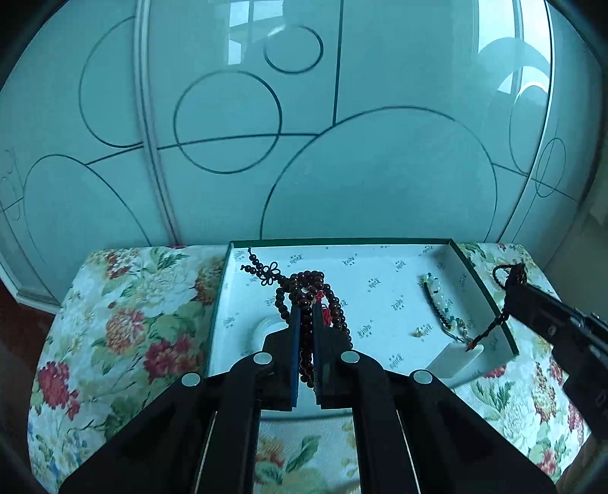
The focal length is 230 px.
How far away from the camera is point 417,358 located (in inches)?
8.45

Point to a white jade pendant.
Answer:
[456, 359]

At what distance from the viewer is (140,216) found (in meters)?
0.335

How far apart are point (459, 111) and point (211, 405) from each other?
0.430 m

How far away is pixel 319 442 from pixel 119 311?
0.940ft

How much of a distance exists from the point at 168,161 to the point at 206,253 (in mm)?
153

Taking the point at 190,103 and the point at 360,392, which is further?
the point at 190,103

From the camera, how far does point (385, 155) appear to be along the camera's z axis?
308 mm

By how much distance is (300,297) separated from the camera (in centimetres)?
12.8

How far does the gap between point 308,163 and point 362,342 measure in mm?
243

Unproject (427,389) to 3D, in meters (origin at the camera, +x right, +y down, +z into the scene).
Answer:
(0.038, 0.043, 0.057)

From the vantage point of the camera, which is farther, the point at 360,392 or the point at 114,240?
the point at 114,240

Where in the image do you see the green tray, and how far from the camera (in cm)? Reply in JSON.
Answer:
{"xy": [483, 288], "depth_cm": 24.9}

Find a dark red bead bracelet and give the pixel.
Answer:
(304, 290)

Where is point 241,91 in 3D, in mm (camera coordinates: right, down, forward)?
(-83, -205, 233)

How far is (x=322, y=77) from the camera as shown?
23.0 cm

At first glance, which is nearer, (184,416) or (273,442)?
(184,416)

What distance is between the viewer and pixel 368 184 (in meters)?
0.339

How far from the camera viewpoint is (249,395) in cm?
6.0

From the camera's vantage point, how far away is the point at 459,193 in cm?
35.5
